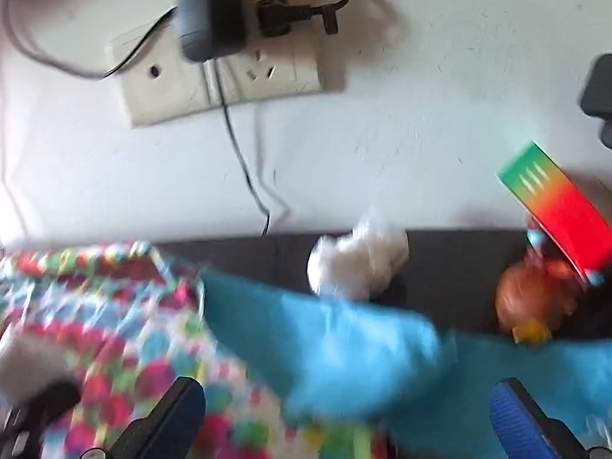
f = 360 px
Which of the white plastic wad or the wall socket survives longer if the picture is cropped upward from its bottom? the wall socket
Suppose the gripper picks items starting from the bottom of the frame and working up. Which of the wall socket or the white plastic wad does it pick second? the wall socket
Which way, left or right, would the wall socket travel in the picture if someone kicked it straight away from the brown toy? left
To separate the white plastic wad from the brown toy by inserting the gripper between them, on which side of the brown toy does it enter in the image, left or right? left
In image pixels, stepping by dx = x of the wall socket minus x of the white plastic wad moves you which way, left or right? left
